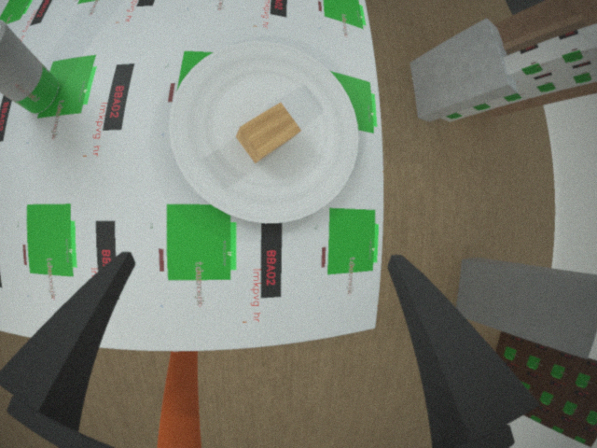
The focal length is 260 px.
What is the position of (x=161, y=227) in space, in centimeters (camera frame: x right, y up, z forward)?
(-14.2, -0.3, 24.8)

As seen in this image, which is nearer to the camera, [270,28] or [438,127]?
[270,28]

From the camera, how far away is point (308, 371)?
1.213 m

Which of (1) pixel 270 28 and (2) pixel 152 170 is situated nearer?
(2) pixel 152 170

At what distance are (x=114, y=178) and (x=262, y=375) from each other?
3.937ft

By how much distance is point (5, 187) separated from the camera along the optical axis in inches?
6.61

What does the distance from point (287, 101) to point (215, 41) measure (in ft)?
0.402

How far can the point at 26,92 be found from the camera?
5.37 inches

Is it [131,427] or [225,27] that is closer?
[225,27]

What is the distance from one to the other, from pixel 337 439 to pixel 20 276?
6.158ft

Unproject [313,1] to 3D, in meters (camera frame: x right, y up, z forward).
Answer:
(0.029, 0.340, 0.299)

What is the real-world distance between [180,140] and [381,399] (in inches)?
73.16

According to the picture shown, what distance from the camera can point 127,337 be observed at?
0.233 metres

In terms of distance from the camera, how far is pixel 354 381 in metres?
1.321

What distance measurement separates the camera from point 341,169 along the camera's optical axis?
302 millimetres

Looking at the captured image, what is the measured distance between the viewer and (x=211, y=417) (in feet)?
3.404

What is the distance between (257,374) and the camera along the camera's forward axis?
1.119 metres
